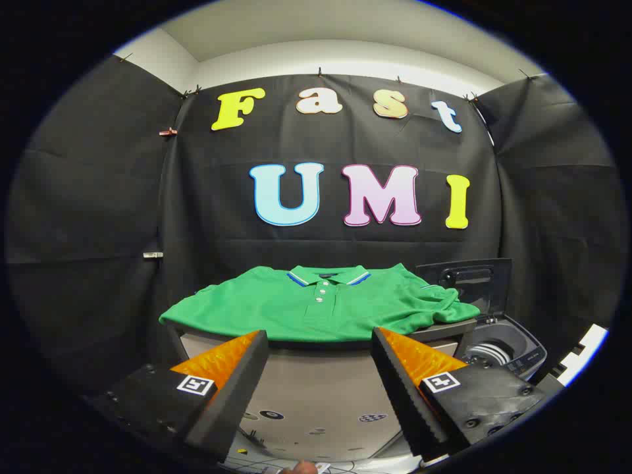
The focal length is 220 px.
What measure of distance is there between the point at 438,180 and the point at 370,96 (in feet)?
2.118

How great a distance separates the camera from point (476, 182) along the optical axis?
90.2 cm

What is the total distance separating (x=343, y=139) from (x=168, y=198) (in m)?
0.919

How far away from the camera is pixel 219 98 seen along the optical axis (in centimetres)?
90.3

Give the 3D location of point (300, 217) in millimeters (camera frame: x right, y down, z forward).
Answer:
(-67, -96, 926)

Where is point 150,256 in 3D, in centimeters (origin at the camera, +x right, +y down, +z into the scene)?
(-81.0, 9.7, 82.2)

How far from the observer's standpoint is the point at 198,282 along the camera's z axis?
0.937m

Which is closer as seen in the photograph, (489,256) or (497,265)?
(497,265)

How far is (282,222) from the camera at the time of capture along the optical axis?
3.042 ft

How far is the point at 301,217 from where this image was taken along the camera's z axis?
926 mm

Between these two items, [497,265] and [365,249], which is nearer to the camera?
[497,265]

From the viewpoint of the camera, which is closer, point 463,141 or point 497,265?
point 497,265

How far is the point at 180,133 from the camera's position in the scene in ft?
2.988

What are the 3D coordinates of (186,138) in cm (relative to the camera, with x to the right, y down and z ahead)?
(-71.2, -63.3, 91.2)

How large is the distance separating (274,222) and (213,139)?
24.22 inches

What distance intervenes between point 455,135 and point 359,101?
0.580 metres

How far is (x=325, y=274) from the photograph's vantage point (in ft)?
1.411

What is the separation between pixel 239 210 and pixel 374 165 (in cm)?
65.9

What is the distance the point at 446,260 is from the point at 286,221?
78.7 centimetres

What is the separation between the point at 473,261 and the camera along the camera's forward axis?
1.616ft

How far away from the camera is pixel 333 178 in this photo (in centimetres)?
92.5
